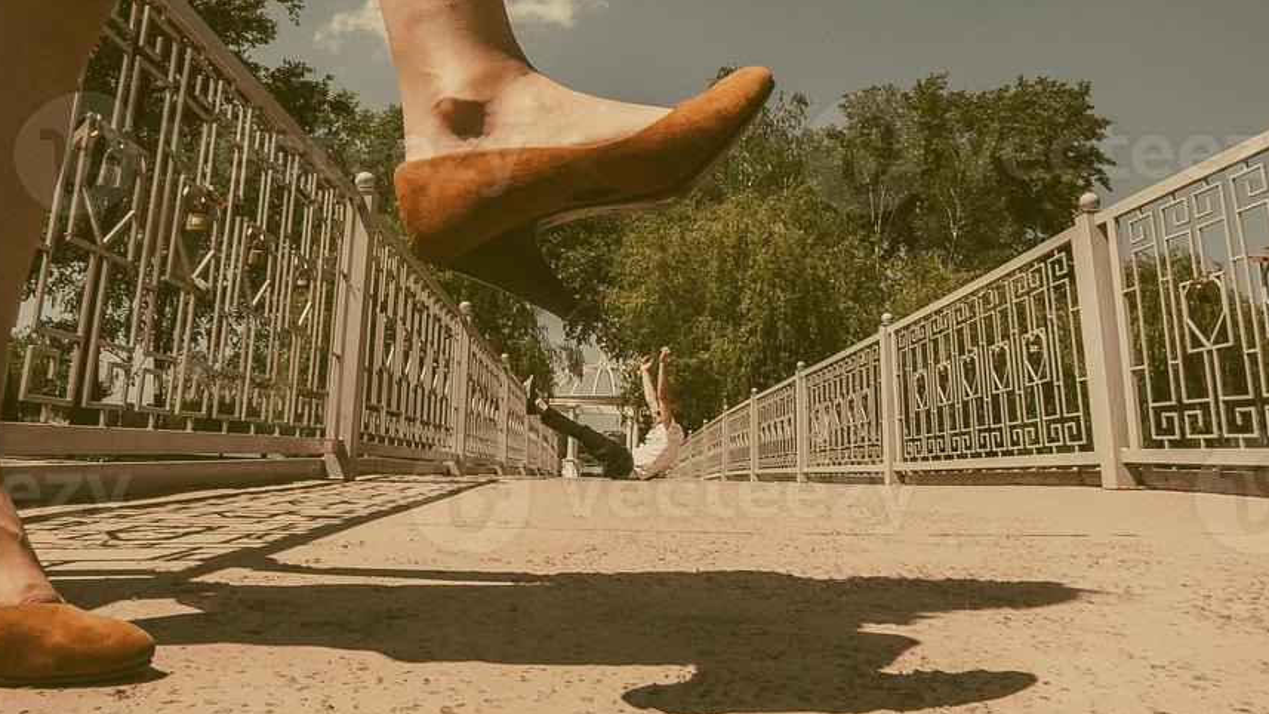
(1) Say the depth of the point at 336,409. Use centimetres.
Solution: approx. 430 cm
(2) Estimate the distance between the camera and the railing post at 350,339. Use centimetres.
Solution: approx. 441 cm
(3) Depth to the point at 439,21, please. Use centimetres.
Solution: approx. 120 cm
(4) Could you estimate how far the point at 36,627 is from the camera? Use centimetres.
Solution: approx. 111 cm
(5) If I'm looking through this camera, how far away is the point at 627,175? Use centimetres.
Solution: approx. 114 cm
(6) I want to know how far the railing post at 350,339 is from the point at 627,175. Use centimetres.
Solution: approx. 343 cm
